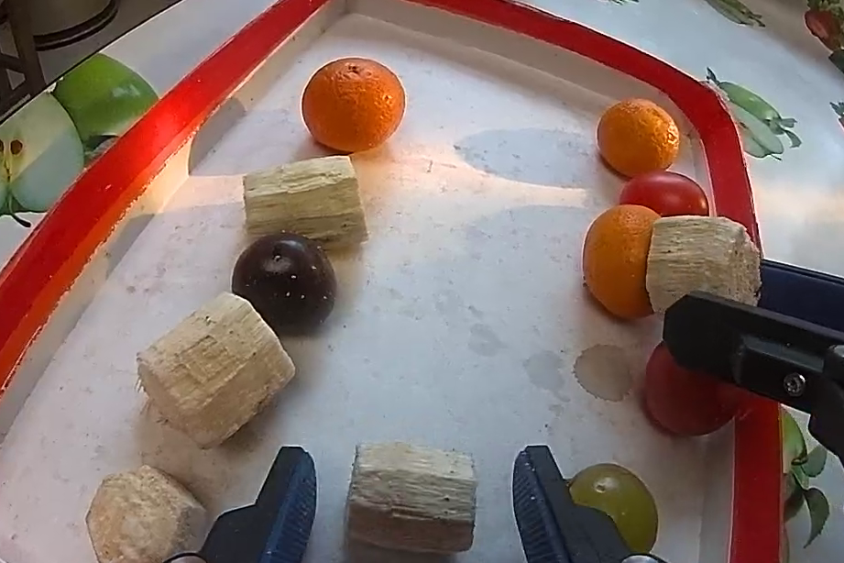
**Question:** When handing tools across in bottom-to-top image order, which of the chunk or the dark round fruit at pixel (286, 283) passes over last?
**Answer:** The dark round fruit.

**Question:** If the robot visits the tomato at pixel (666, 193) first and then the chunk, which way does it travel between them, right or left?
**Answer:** Left.

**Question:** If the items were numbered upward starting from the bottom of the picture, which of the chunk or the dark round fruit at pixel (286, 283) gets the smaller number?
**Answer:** The chunk.

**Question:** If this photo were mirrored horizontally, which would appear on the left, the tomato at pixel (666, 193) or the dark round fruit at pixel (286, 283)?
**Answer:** The tomato.

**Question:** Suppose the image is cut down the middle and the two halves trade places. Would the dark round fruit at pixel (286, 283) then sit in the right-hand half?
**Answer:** Yes.

